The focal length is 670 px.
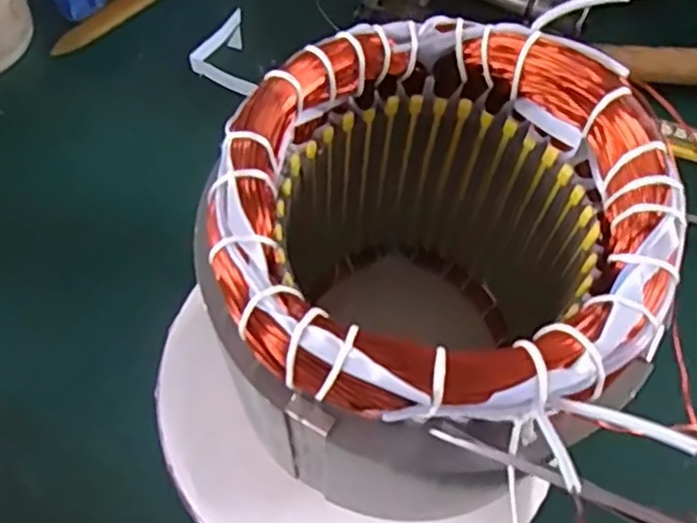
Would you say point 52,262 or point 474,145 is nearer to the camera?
point 474,145

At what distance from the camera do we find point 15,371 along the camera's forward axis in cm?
37.5

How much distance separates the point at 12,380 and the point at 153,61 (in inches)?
9.03

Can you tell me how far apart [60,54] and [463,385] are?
401 mm

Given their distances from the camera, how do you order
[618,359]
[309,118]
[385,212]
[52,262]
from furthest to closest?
[52,262]
[385,212]
[309,118]
[618,359]

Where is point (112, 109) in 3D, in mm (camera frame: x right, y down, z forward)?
(-163, -105, 456)

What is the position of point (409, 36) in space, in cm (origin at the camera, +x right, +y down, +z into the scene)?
(2.1, -7.8, 23.2)

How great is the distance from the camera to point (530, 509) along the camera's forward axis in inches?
12.30

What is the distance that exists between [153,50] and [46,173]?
0.368ft

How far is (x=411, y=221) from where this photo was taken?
32.4cm

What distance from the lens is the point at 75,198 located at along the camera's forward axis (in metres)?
0.445

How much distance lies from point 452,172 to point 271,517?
17.3 cm

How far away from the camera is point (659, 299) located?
0.617 ft

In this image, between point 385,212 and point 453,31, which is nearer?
point 453,31

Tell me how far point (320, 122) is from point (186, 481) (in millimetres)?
182

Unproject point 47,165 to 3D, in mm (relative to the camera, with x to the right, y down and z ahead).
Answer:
(-201, -64, 442)

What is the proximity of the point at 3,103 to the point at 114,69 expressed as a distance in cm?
7.7

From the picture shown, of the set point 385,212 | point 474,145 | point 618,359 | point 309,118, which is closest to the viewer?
point 618,359

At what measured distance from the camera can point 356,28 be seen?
229mm

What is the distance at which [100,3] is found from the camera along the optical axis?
0.463 m

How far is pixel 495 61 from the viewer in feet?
0.785

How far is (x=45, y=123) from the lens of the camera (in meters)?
0.448

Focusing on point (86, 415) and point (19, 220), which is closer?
point (86, 415)
